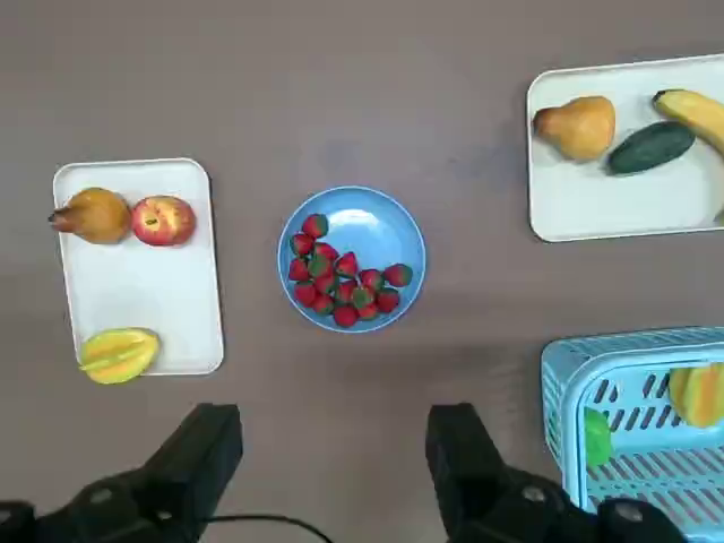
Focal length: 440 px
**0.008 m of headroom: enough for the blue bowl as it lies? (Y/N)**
N

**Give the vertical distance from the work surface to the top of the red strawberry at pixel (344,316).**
about 0.031 m

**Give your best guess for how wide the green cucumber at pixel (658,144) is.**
about 0.048 m

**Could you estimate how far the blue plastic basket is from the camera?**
about 0.589 m

